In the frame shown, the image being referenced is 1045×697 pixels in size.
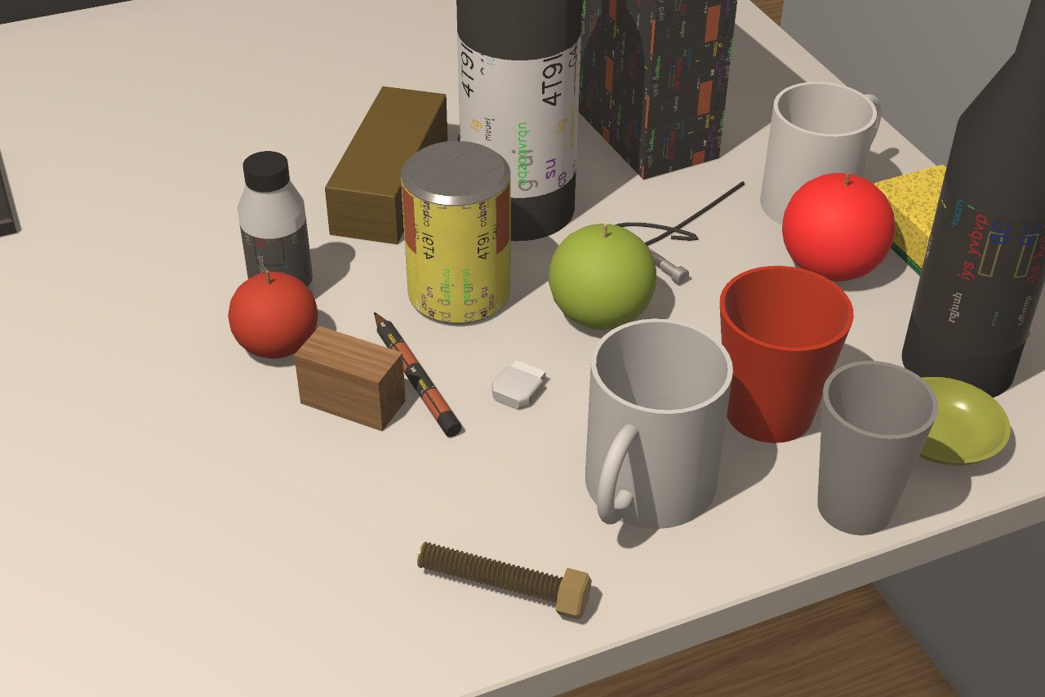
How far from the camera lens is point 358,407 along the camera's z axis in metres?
0.93

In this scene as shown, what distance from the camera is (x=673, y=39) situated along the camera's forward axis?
1.07 metres

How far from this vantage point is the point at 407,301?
1033 millimetres

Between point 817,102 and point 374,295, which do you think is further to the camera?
point 817,102

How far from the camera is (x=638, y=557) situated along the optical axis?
0.86 m

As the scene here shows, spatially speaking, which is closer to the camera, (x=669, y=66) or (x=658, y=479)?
(x=658, y=479)

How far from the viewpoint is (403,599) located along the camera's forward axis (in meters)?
0.83

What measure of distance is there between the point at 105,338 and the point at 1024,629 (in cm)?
107.4

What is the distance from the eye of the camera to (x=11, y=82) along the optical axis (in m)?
1.25

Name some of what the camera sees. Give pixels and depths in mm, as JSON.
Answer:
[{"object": "plug", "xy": [518, 384], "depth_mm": 952}, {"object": "mug", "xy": [654, 440], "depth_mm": 823}]

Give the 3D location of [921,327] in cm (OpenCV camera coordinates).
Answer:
(26.4, -1.4, 94.9)

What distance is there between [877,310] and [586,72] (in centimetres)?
32.5

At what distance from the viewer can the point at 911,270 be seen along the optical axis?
41.89 inches

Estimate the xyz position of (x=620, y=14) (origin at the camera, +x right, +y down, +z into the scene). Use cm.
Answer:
(7.5, -25.6, 110.1)

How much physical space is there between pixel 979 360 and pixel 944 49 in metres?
0.62

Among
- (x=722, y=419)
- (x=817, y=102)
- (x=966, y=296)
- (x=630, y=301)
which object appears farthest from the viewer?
(x=817, y=102)

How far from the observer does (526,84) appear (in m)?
1.00

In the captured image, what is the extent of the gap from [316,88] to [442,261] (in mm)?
347
